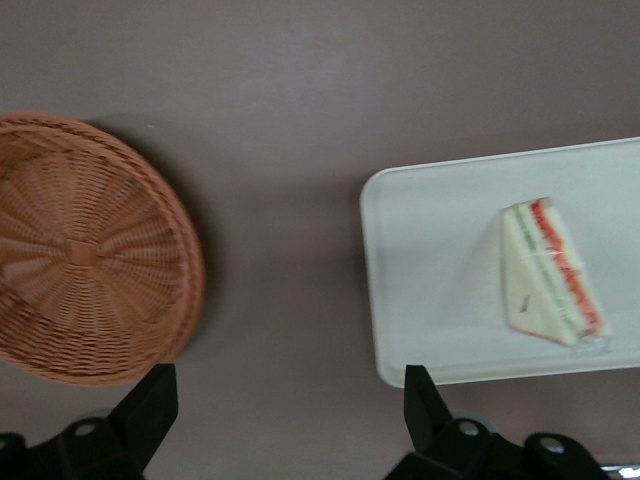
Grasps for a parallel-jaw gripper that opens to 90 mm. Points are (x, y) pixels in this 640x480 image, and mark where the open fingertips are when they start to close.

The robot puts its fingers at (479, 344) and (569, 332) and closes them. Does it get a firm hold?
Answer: No

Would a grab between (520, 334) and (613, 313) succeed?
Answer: Yes

